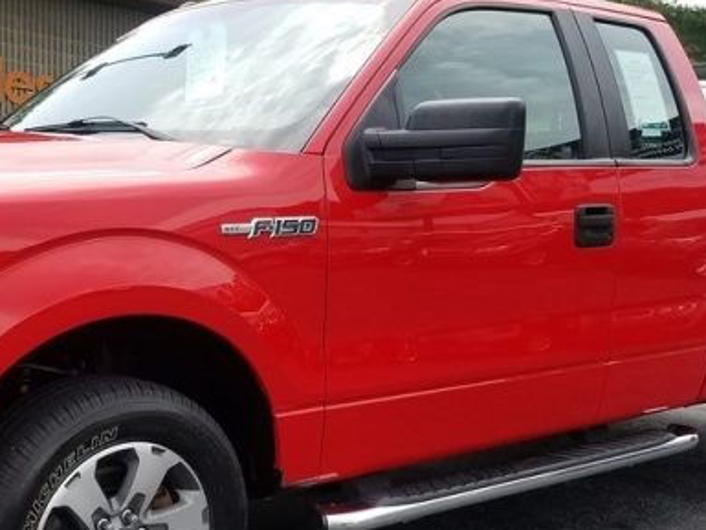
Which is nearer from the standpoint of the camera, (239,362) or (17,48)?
(239,362)

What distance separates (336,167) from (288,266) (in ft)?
1.10

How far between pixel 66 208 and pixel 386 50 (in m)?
1.27

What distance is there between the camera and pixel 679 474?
5.96 metres

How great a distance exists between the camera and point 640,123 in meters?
4.72

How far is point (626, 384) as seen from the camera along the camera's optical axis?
15.1ft

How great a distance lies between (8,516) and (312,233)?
1142mm

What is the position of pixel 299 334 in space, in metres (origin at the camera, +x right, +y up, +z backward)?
(-0.15, -0.19, -3.45)

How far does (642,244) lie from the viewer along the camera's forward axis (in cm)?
453

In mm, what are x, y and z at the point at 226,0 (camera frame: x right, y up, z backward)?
(-448, 926, -4492)

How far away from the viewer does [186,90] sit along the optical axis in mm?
3985

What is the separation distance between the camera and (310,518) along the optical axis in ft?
13.1

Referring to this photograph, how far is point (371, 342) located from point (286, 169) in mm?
569

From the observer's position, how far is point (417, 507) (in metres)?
3.70

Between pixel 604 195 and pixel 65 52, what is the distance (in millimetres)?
18389

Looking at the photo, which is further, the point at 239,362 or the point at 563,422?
the point at 563,422

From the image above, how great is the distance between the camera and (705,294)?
487 centimetres

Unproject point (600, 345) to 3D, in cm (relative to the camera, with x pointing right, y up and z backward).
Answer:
(85, -28, -442)

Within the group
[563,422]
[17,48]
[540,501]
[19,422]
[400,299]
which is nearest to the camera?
[19,422]

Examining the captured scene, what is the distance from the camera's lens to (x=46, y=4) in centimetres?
2107

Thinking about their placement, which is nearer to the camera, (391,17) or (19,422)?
(19,422)

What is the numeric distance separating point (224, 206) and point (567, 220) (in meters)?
1.39

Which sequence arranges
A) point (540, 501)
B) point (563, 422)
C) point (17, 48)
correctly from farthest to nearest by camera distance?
point (17, 48) → point (540, 501) → point (563, 422)
